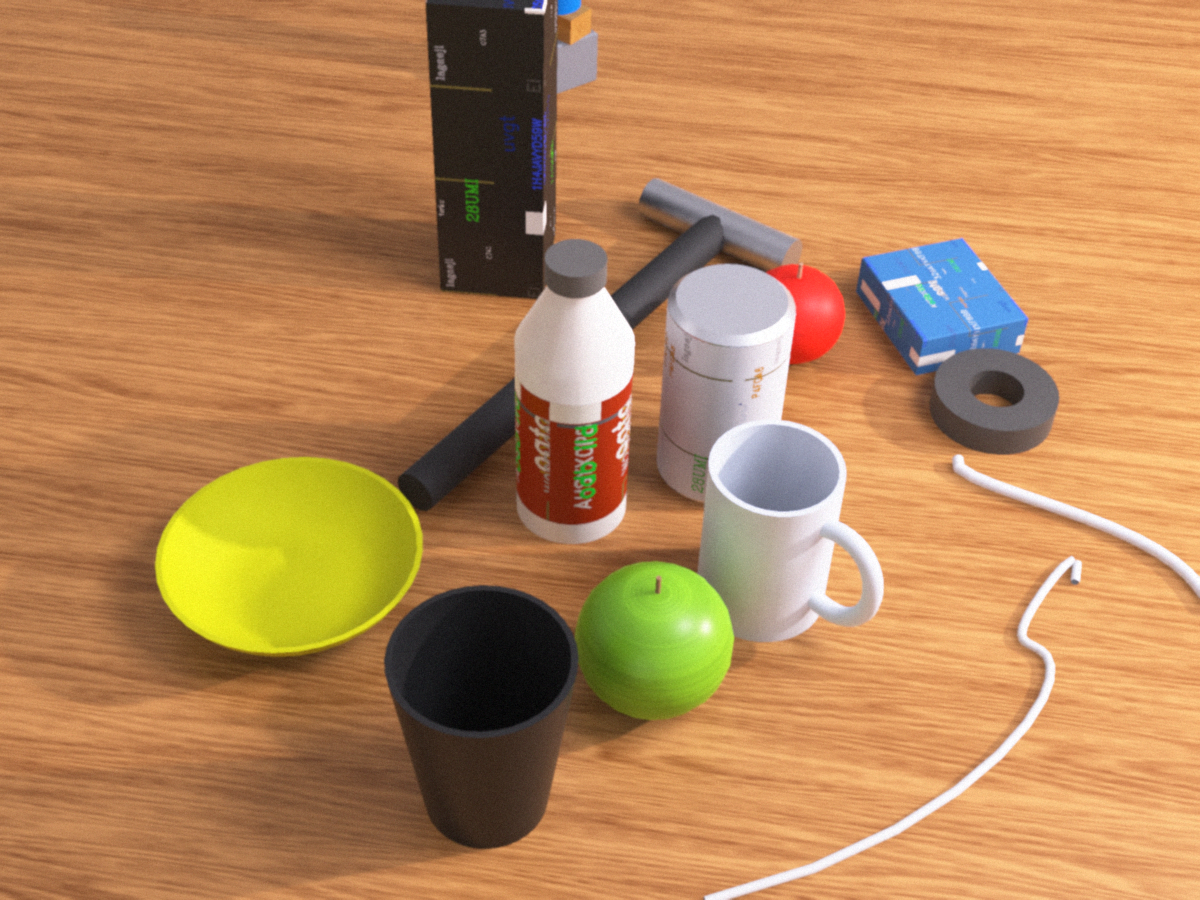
[request] Out of the hammer at [635, 303] and the mug at [779, 547], which is closer in?
[reply] the mug
[request] Out of the surface at [1194, 884] and the bowl at [289, 556], which is closer in?
[reply] the surface at [1194, 884]
[request] Out of the surface at [1193, 809] and the box at [939, 303], which is closer in?
[reply] the surface at [1193, 809]
